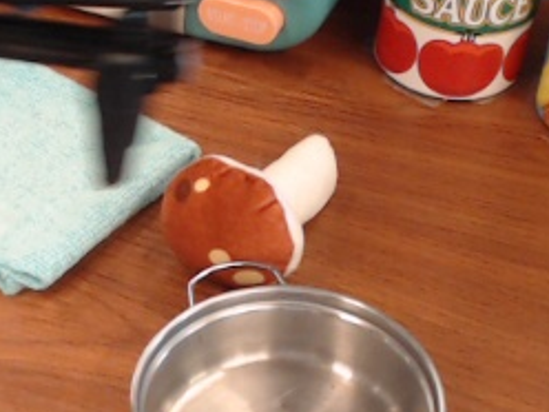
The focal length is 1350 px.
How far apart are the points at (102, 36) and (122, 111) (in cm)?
2.3
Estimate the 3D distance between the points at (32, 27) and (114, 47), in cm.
2.9
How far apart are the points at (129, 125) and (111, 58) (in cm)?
2.3
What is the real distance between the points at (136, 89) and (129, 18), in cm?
2.1
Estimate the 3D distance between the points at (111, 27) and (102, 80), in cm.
1.9
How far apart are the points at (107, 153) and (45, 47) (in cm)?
3.7
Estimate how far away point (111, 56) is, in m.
0.388
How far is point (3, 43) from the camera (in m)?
0.403
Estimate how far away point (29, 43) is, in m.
0.401
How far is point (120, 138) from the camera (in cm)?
40.8
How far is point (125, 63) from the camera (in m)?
0.388
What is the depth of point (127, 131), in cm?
40.5
